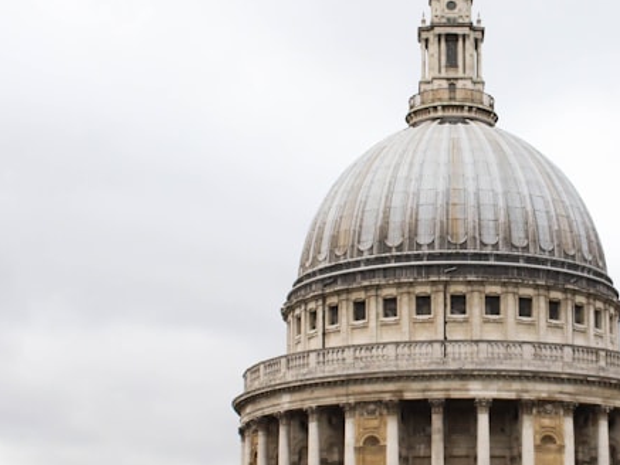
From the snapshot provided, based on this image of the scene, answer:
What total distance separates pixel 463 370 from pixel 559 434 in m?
4.96

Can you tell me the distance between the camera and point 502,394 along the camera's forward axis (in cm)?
6973

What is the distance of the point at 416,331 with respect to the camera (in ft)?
240

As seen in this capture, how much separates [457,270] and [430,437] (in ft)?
24.5

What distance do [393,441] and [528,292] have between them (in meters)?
9.32

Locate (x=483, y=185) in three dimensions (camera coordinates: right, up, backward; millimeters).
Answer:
(7692, 2121, -76220)

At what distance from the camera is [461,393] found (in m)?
69.7

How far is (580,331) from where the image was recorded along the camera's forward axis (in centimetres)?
7510

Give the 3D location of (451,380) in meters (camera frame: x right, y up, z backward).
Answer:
(5.79, -6.06, -69.92)

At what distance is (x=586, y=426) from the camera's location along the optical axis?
237 ft

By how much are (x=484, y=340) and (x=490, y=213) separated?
703 centimetres

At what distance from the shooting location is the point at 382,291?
74.0m

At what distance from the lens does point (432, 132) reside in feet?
260

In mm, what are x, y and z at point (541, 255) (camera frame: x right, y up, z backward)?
(10177, -1024, -75222)

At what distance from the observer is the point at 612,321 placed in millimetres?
78078

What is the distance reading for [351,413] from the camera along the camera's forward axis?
234 ft

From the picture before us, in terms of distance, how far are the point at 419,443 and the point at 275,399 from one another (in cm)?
712

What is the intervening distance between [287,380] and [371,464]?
18.1 feet
